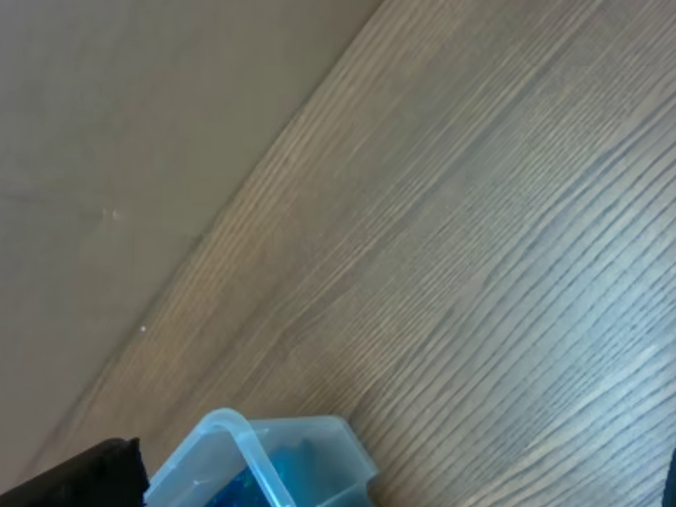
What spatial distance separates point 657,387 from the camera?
1.171 ft

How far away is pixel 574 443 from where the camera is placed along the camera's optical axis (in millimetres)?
385

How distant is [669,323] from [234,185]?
43.1 centimetres

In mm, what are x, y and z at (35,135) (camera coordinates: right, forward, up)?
(-231, 466, 91)

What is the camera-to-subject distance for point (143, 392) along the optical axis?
666 millimetres

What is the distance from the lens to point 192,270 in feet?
2.093

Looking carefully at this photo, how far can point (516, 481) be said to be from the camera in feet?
1.335

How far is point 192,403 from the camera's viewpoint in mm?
618

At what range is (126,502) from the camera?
0.309ft

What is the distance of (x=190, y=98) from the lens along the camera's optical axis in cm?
51.0

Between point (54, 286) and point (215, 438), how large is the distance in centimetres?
27.2

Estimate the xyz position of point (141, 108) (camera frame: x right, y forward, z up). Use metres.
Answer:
(-0.161, 0.494, 0.120)

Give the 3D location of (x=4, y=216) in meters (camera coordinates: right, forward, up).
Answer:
(-0.274, 0.503, 0.030)

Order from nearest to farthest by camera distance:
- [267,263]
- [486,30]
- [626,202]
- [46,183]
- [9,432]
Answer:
1. [626,202]
2. [486,30]
3. [46,183]
4. [267,263]
5. [9,432]

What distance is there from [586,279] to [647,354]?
6.6 cm

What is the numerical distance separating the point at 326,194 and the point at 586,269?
0.250m

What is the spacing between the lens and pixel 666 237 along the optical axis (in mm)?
364

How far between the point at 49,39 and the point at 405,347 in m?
0.348

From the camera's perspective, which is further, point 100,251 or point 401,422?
point 100,251

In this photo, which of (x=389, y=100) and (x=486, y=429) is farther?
(x=389, y=100)

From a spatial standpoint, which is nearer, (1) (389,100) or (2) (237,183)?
(1) (389,100)

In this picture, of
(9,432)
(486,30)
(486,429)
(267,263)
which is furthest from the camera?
(9,432)

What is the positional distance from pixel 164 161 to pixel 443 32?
0.277m
